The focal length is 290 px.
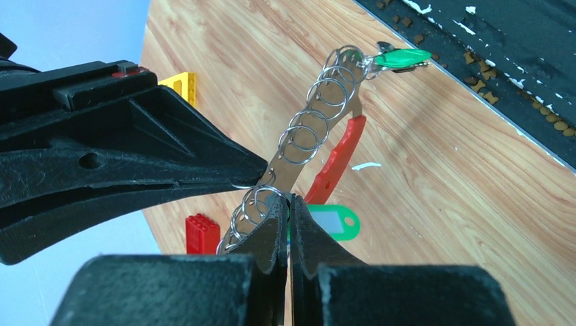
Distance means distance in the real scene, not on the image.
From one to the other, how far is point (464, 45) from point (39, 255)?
841 mm

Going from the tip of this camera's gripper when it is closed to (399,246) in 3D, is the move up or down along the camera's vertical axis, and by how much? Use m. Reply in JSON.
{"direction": "down", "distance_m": 0.062}

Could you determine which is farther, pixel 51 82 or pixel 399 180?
pixel 399 180

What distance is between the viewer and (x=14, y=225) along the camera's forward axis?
11.7 cm

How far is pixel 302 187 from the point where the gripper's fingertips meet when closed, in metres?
0.215

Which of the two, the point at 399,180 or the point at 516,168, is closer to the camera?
the point at 516,168

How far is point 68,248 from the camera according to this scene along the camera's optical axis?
2.164 ft

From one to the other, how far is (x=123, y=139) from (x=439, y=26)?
24.3 cm

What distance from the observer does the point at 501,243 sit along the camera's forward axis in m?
0.227

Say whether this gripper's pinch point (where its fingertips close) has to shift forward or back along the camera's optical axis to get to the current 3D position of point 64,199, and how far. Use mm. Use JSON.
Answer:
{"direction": "back", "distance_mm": 20}

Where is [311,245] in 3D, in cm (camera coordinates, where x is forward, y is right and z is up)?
(8.5, 0.5, -2.3)

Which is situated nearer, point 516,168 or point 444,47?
point 516,168

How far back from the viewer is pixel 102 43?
2.076 ft

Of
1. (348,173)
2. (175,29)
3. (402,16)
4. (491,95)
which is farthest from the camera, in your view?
(175,29)

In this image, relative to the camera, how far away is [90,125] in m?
0.139

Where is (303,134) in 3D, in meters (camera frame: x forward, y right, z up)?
(0.159, 0.005, 0.017)

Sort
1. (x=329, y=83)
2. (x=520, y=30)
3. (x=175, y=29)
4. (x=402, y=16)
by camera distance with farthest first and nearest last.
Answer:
(x=175, y=29)
(x=402, y=16)
(x=520, y=30)
(x=329, y=83)

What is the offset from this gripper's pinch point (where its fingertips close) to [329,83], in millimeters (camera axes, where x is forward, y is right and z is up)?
(9, 21, 61)

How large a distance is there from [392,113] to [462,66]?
0.065 meters

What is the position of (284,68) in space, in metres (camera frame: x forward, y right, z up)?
(0.356, -0.011, 0.117)

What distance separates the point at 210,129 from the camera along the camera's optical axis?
167 millimetres

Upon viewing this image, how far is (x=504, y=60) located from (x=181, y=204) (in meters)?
0.585

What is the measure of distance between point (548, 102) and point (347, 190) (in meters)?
0.181

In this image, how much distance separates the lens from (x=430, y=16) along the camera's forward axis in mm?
237

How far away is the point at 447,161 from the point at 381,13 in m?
0.149

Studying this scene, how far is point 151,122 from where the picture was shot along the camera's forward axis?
0.153 m

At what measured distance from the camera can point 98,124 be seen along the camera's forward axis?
14.2 centimetres
